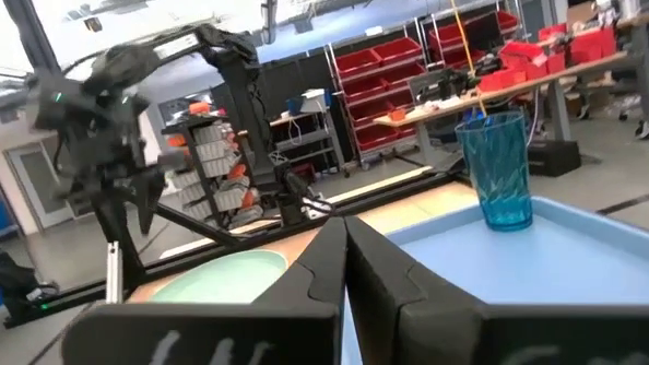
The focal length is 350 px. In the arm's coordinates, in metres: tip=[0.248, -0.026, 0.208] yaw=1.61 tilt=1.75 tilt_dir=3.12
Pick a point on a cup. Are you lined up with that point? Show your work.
Cup: at (492, 136)
Spot straight below the gripper: below the image
Gap right in the image: about 0.230 m
Gap up in the image: about 0.371 m
Image right, in the arm's axes = (cos(yaw), sin(yaw)) = (cos(1.61), sin(1.61)) = (-0.039, 0.999)
Image up, in the arm's axes = (-sin(yaw), cos(yaw)) = (-0.999, -0.039)
Move = gap right * image right + gap up * image up = 0.230 * (-0.039, 0.999) + 0.371 * (-0.999, -0.039) = (-0.380, 0.215) m
New position = tip + move = (0.248, -0.026) + (-0.380, 0.215) = (-0.132, 0.189) m
Distance to move = sqrt((-0.380)^2 + 0.215^2) = 0.437 m
Lined up (within 0.02 m)? 0.437 >= 0.02, so no
